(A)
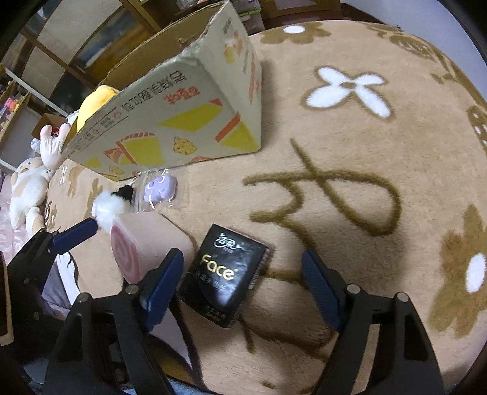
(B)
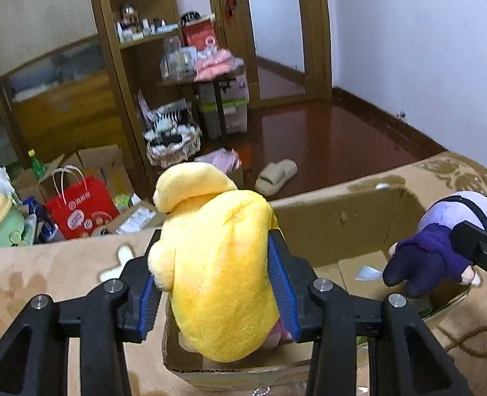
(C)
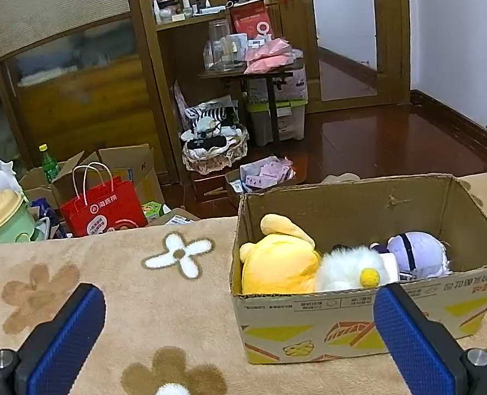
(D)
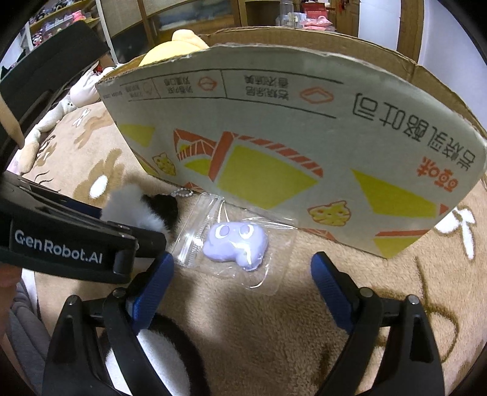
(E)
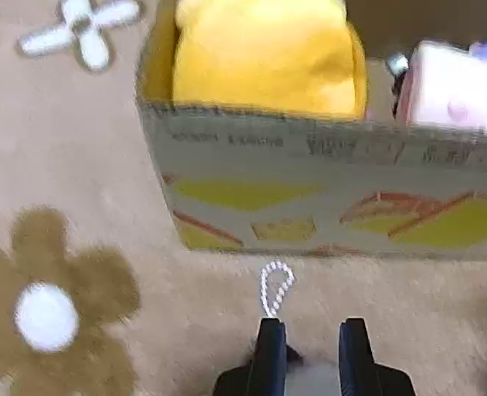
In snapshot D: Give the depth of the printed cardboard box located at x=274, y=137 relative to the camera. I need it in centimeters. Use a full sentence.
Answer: The distance from the camera to the printed cardboard box located at x=274, y=137 comes out to 7.3 centimetres.
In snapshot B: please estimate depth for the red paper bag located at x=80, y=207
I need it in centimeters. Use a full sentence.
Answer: Looking through the camera, the red paper bag located at x=80, y=207 is about 75.4 centimetres away.
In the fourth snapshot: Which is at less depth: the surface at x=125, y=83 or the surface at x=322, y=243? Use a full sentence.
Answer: Of the surface at x=125, y=83 and the surface at x=322, y=243, the camera is closer to the surface at x=125, y=83.
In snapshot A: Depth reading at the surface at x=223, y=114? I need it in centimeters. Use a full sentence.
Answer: The surface at x=223, y=114 sits 11.8 centimetres from the camera.
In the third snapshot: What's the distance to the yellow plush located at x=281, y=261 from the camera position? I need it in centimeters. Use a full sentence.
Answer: The yellow plush located at x=281, y=261 appears at a camera distance of 27.3 centimetres.
